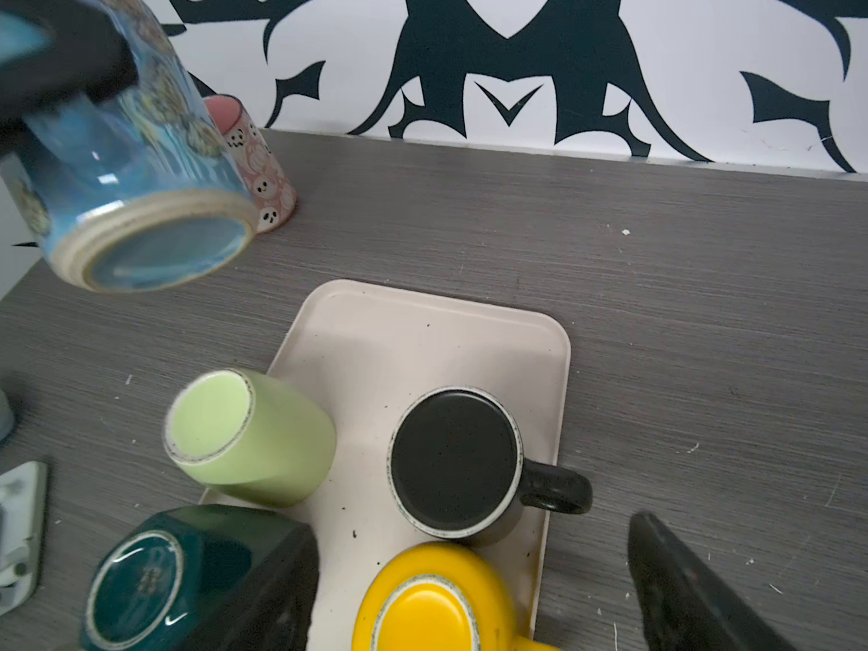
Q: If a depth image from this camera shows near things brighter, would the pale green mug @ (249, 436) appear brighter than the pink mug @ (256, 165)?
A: yes
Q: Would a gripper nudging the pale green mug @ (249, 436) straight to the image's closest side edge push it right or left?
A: left
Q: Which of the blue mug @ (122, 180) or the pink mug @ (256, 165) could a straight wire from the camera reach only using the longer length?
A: the pink mug
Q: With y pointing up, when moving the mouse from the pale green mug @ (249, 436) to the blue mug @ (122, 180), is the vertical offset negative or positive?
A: positive
